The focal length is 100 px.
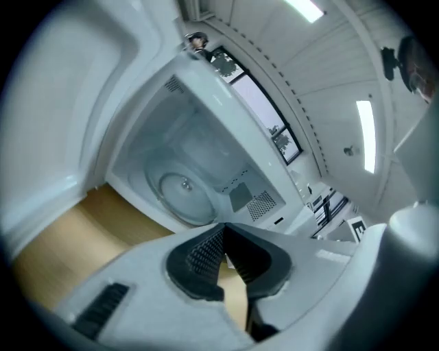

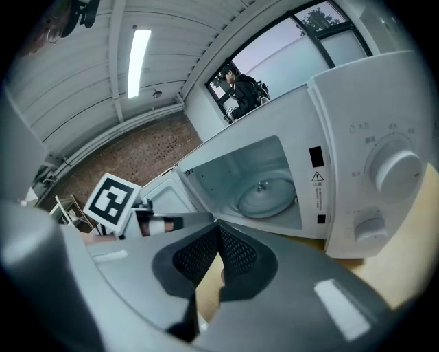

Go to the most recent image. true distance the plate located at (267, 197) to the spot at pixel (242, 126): 0.23 meters
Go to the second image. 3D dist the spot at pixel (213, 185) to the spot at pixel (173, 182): 0.15 meters
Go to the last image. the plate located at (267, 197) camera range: 0.27 meters
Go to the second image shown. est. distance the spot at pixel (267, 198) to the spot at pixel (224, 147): 0.20 meters
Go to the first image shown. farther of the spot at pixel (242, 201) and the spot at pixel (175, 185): the spot at pixel (242, 201)
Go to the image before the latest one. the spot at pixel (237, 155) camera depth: 0.39 meters
